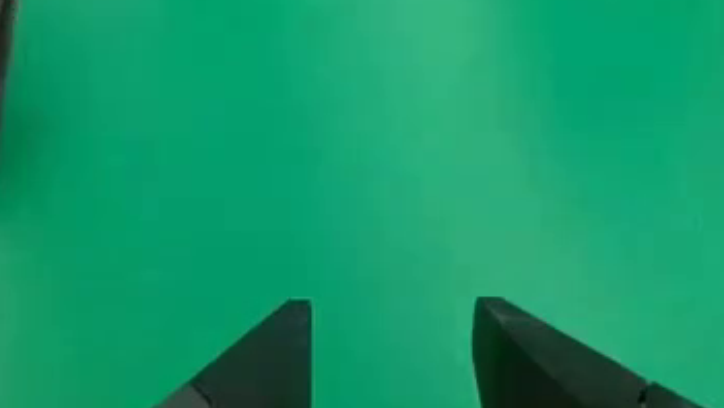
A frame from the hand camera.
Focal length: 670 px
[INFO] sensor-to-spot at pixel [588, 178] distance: 27.9 centimeters
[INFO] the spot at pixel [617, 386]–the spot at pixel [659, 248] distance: 20.8 centimeters
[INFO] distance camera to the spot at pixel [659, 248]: 26.4 centimeters
